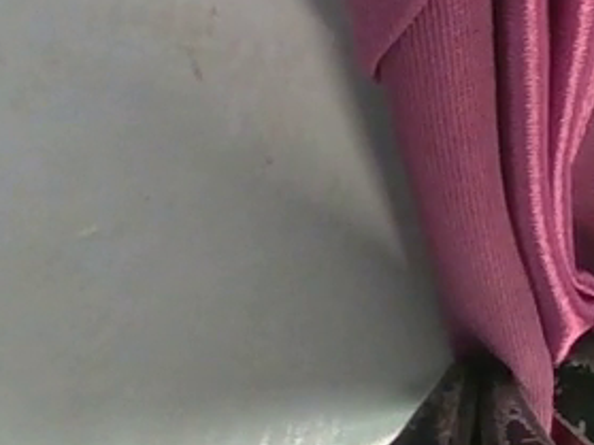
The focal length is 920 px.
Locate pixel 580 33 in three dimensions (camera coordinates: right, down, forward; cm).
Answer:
(3.6, -2.4, 11.3)

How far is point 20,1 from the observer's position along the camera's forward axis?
84mm

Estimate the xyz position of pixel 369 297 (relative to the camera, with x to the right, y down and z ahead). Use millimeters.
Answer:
(10, 10, 126)

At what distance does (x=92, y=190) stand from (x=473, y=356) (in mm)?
67

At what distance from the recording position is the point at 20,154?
0.090 metres

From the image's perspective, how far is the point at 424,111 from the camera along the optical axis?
0.353 ft

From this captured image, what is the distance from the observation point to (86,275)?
0.327 feet

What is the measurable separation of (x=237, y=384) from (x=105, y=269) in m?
0.027

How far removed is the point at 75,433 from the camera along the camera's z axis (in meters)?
0.108

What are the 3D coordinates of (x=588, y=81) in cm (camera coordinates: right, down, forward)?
(3.9, -1.9, 12.0)

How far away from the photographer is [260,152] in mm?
105

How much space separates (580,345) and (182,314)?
6.2 cm

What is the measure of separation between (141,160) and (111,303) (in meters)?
0.016

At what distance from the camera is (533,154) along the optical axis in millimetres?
114

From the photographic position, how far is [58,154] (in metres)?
0.092

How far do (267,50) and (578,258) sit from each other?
0.205 feet

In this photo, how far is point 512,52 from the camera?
107 mm
